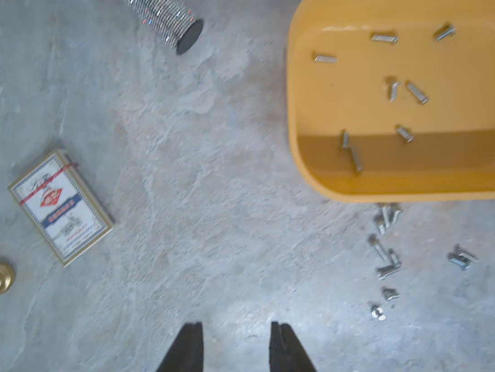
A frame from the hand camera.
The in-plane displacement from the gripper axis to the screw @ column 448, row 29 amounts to 19.0 centimeters right and 6.0 centimeters up.
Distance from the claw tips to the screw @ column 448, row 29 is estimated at 30.9 centimeters.
